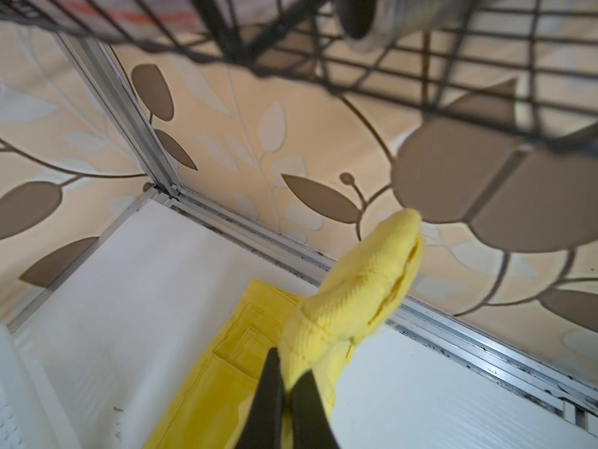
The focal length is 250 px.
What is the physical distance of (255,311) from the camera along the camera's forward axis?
1.095 ft

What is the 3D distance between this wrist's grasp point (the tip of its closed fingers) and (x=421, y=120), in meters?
0.190

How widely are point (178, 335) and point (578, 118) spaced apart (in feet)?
1.335

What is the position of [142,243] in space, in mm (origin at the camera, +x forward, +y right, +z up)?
(401, -263, -29)

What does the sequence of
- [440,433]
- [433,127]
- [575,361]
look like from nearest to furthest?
[433,127] → [440,433] → [575,361]

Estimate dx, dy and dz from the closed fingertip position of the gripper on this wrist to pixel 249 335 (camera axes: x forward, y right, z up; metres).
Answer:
(0.222, -0.057, -0.081)

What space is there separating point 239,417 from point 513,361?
0.329 meters

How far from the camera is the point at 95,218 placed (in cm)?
40.0

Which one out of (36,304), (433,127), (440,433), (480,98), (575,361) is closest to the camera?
(480,98)

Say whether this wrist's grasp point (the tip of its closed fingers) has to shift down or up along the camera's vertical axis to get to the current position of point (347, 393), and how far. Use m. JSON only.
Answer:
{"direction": "down", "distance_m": 0.123}

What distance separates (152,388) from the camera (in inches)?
11.29

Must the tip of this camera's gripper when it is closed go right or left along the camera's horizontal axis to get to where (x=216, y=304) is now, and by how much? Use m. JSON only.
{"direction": "left", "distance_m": 0.109}

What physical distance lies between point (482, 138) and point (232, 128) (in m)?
0.259

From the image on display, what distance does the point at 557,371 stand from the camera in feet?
1.050

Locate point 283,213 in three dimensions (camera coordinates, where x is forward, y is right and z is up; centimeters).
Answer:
(40.8, -2.6, 1.6)

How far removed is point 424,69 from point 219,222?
392mm

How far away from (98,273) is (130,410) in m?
0.202

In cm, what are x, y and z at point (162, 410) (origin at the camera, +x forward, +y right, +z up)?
(27.5, -15.6, -19.6)

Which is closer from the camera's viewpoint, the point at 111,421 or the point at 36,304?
the point at 111,421

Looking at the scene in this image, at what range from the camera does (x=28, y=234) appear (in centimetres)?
32.3

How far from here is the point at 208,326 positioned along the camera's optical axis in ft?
1.065

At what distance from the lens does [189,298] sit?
13.63 inches

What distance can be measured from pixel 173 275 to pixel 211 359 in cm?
13.4

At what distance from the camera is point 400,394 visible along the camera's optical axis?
0.924 ft

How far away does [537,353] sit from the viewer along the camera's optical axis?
33.1 centimetres

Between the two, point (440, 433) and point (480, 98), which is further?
point (440, 433)

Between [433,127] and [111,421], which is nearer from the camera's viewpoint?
[433,127]
